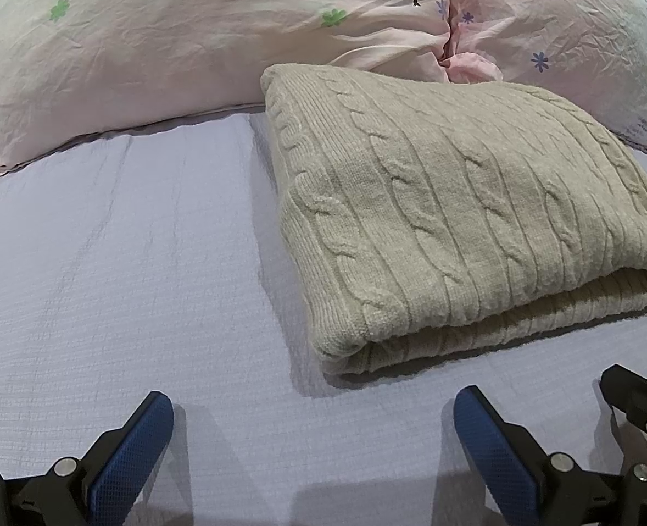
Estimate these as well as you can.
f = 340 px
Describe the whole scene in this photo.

A folded beige cable-knit item lies on a pale, lightly wrinkled sheet. Behind it are light pink pillows or bedding with small printed motifs. Dark gripper parts with blue pads show along the bottom edge.

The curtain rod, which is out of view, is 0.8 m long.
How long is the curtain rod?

The curtain rod is 0.8 m long.

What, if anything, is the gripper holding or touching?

The gripper does not appear to be holding anything.

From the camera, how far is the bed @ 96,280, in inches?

5.4 inches

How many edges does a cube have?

A cube has 12 edges.

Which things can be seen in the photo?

A folded knit item, a pale sheet, patterned pink bedding and parts of a black and blue gripper are in view.

